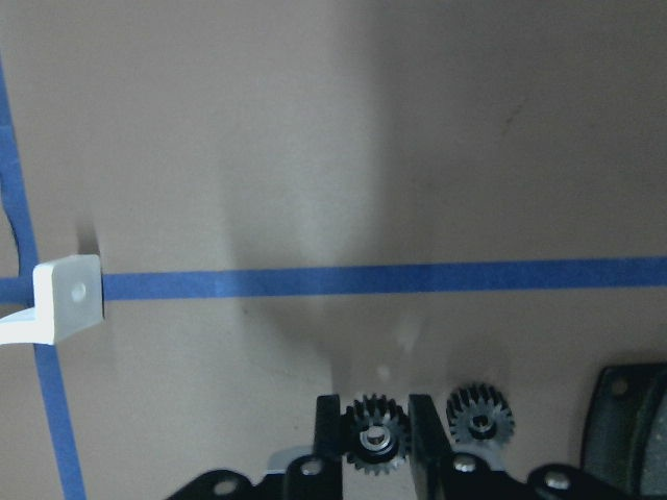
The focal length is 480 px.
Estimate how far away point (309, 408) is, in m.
0.176
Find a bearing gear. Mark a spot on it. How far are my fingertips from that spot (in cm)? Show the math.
Where the fingertips would meet: pixel (373, 425), depth ≈ 16.0 cm
Bearing gear: pixel (376, 424), depth ≈ 15.2 cm
Forward = object depth - fingertip depth = 15.2 - 16.0 = -0.8 cm
Right of the fingertips ≈ 0.0 cm
Down from the fingertips ≈ -0.3 cm
Distance = √(forward² + right² + down²) = √((-0.8)² + 0.0² + (-0.3)²) = 0.9 cm
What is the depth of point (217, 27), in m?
0.151
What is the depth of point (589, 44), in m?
0.142
